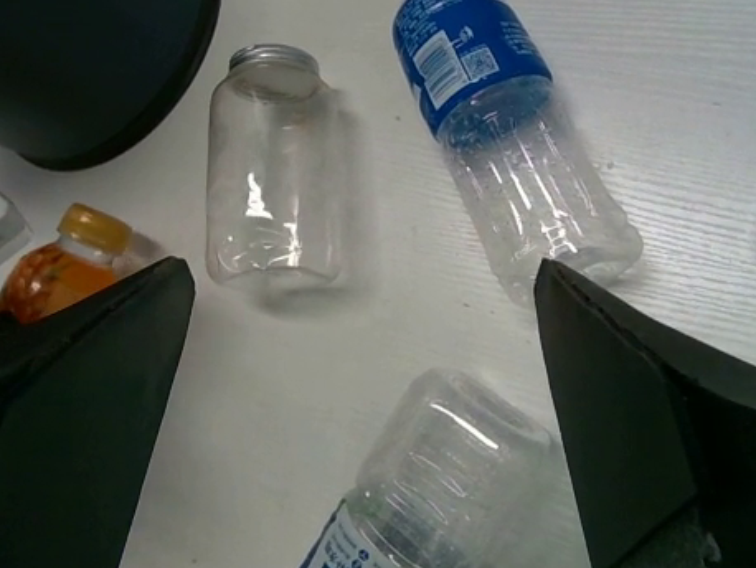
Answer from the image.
To be in line with the blue-label bottle @ (497, 123), the fingertips should slide 0.055 meters to the right.
The axial distance from the jaws to the blue-label bottle @ (497, 123) is 0.135 meters.
